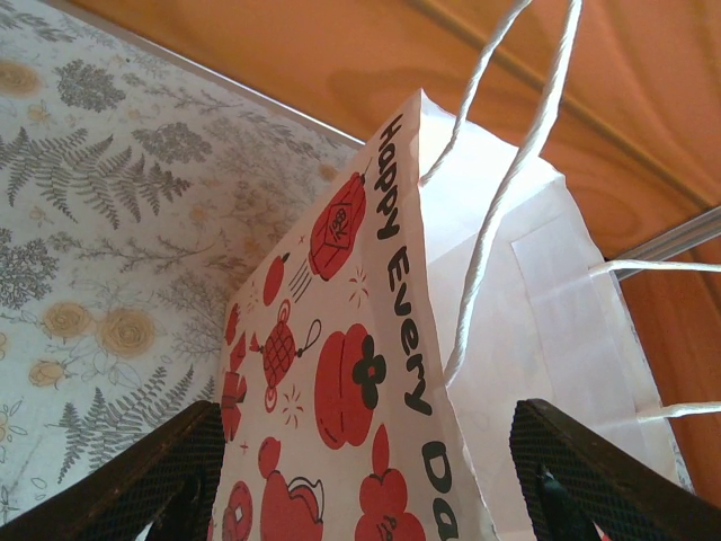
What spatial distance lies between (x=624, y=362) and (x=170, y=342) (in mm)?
313

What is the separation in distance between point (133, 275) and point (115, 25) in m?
0.304

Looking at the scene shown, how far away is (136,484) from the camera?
6.1cm

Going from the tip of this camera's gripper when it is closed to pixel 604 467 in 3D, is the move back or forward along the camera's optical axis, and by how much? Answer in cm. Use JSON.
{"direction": "back", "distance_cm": 3.3}

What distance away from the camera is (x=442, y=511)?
13.3 cm

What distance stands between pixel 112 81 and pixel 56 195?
147 mm

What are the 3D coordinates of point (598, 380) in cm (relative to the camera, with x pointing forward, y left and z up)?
(21.6, -11.7, -5.5)

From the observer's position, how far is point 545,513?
0.080 metres

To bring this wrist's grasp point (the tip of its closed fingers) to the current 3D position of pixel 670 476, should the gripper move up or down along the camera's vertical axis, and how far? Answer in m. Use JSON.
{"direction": "down", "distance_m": 0.054}

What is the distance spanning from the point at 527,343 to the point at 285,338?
0.457ft

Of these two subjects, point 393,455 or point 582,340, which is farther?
point 582,340

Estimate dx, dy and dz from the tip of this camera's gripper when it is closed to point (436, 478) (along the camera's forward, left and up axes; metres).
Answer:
(0.041, -0.022, -0.032)

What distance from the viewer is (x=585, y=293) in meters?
0.233

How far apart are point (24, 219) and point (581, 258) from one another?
0.390 m

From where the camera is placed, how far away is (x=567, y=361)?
0.232 m

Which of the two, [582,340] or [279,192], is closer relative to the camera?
[582,340]

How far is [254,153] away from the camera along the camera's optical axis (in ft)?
1.609

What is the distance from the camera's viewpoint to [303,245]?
264 mm

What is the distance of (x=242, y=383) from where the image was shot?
0.290 metres

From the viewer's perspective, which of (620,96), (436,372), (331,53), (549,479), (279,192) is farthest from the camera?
(620,96)

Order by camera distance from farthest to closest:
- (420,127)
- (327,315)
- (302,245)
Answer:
(302,245) → (327,315) → (420,127)

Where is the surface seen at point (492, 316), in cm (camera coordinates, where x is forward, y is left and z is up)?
(27.7, -8.3, -3.0)

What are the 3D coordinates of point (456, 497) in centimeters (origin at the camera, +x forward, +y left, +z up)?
(12.7, -2.8, -6.6)

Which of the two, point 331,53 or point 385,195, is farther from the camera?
point 331,53

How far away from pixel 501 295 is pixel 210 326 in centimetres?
24.1

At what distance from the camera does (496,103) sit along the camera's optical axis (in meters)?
0.597

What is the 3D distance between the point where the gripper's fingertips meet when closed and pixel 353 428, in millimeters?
92
